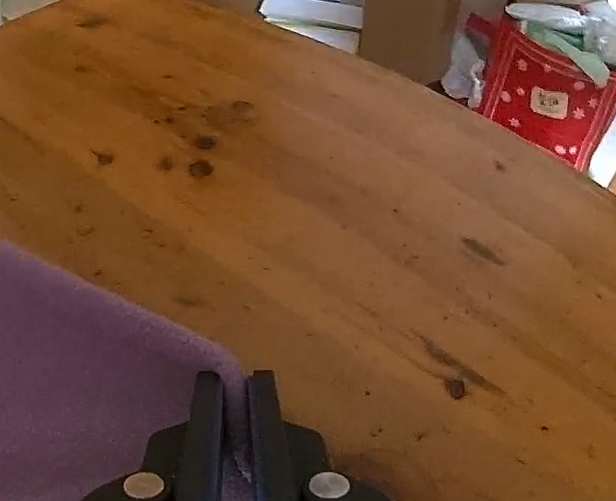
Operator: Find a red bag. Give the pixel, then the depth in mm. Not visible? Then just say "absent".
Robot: 546,96, 858 mm
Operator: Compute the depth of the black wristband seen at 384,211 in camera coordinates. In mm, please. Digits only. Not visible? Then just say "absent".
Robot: absent
